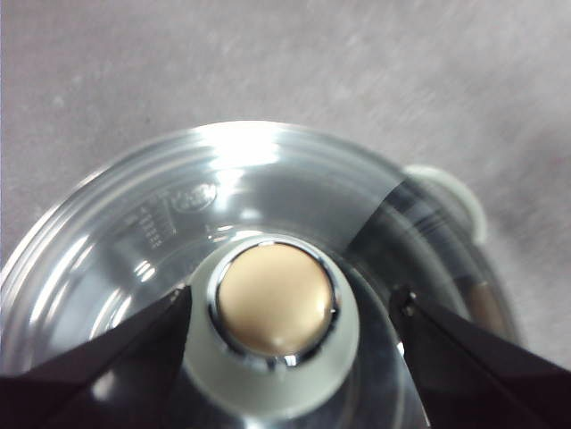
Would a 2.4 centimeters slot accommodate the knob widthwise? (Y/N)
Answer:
N.
